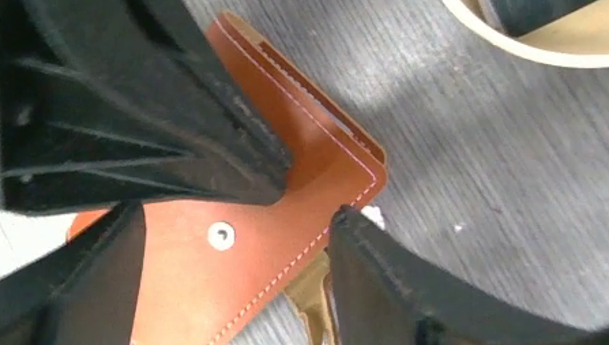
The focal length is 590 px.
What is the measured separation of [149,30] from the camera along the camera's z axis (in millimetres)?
124

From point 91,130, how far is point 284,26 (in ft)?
0.273

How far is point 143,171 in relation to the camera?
15.8 cm

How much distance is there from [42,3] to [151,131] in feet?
0.201

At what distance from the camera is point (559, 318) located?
18.5 centimetres

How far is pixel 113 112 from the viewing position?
134 mm

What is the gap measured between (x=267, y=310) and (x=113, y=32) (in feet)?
0.446

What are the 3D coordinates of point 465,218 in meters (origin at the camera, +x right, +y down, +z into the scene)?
(0.049, 0.014, 0.188)

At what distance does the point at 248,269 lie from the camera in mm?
186

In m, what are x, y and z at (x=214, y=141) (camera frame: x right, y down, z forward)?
(-0.022, -0.008, 0.140)

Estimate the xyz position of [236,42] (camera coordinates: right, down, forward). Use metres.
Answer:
(-0.021, -0.040, 0.181)

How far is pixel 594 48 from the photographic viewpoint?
0.137 metres

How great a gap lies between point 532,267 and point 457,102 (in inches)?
2.12

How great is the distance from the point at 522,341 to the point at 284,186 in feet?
0.364

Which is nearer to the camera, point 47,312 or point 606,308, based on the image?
point 47,312

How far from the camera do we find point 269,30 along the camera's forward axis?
197 millimetres

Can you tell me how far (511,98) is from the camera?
0.178 meters

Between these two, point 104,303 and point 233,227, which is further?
point 233,227

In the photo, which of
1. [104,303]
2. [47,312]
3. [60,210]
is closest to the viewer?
[47,312]

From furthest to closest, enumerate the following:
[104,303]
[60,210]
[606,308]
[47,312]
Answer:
[606,308] → [60,210] → [104,303] → [47,312]

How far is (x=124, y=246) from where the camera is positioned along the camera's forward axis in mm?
124
